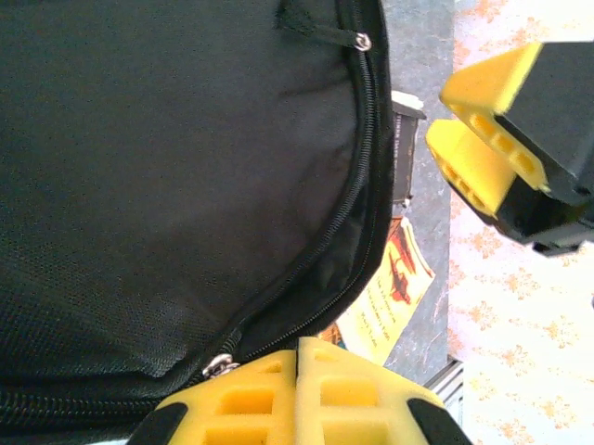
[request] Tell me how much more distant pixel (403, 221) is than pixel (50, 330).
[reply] 34.8 centimeters
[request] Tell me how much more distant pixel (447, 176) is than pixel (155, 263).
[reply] 5.7 centimeters
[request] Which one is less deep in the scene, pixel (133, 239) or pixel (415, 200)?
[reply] pixel (133, 239)
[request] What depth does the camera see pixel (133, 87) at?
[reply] 16.9 centimeters
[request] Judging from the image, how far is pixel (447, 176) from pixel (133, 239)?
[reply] 18.6 centimeters
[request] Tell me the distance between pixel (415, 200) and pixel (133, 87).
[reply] 45.8 centimeters
